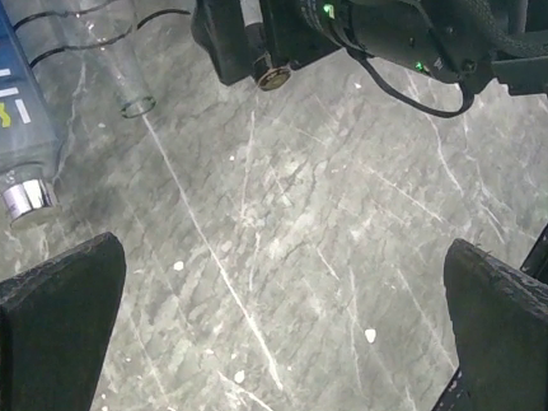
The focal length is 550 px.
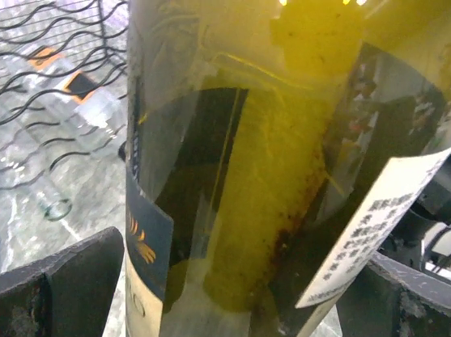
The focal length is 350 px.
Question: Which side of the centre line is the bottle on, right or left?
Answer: Left.

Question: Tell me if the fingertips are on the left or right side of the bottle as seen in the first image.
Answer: Right.

